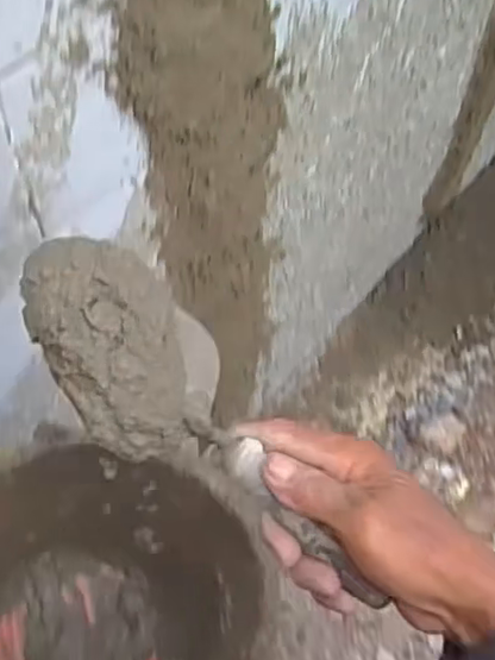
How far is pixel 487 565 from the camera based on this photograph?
39.3 cm

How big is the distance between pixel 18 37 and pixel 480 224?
64.38 inches

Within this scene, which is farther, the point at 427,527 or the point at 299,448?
the point at 299,448

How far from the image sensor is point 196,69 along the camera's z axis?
68.7cm

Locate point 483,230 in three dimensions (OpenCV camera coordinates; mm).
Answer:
(643, -274, 1942)

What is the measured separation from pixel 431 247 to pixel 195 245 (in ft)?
3.68

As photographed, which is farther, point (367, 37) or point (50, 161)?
point (367, 37)

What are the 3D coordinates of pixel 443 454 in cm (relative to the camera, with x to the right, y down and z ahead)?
(44.8, 28.1, 168.0)

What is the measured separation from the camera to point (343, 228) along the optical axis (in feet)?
4.55

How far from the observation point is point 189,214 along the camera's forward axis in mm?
871

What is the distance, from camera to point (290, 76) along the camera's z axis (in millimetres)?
878

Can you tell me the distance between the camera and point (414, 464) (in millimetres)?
1664

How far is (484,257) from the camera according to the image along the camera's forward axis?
1.91m

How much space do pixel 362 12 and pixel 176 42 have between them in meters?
0.39

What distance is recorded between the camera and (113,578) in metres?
0.83

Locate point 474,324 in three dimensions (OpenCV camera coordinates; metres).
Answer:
(0.576, -0.018, 1.836)

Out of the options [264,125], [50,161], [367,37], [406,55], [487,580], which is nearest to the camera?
[487,580]

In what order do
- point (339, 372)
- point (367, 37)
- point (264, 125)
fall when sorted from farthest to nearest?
point (339, 372) → point (367, 37) → point (264, 125)

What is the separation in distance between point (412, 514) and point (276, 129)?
2.044 feet

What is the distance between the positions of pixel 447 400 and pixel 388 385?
144mm

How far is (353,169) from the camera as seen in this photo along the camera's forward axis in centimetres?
124.2

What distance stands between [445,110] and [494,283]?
603 millimetres

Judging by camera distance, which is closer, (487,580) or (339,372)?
(487,580)
